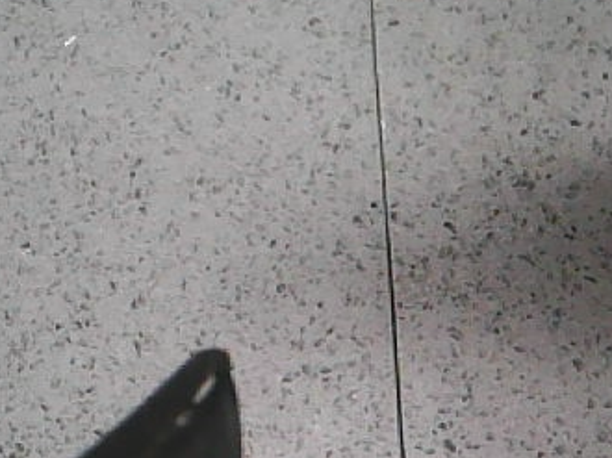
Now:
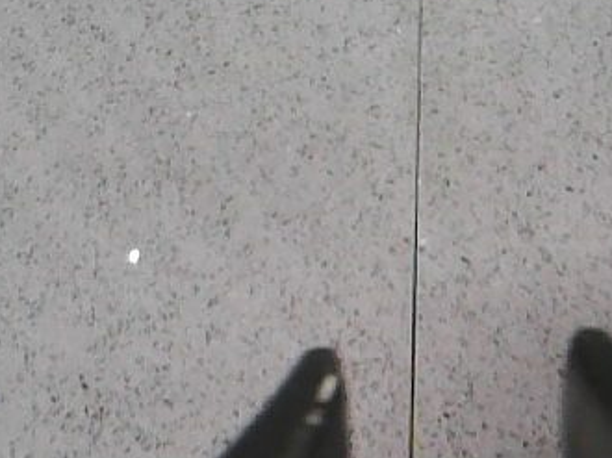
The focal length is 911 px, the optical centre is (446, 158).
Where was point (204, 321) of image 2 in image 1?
[130, 327]
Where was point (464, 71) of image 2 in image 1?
out of view
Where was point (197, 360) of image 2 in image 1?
[128, 378]
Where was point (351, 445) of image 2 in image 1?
on the gripper
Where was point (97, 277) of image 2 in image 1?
out of view
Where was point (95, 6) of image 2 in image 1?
out of view
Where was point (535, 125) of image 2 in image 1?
[525, 37]
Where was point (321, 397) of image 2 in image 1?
on the gripper
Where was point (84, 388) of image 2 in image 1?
out of view
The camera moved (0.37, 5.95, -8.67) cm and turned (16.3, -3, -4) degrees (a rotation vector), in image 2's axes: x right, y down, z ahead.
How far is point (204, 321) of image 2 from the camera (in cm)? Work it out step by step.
Match in image 1: (130, 327)
Lens distortion: small
Corrected for the turn = (130, 327) rotated by (-16.3, 3, 4) degrees = (134, 588)
Shift in y = 588 - 321 = 267 px
Pixels from centre = 588 - 158 = 430 px
Depth = (focal length × move down - pixels from centre × move ahead) / shift = (911 × 5.95 - 430 × (-8.67)) / 267 = (5420.45 - (-3728.1)) / 267 = 9148.55 / 267 = 34.3 cm
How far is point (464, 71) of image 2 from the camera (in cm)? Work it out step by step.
Match in image 1: out of view, so can't triangulate
Depth by eye ≈ 38.4 cm
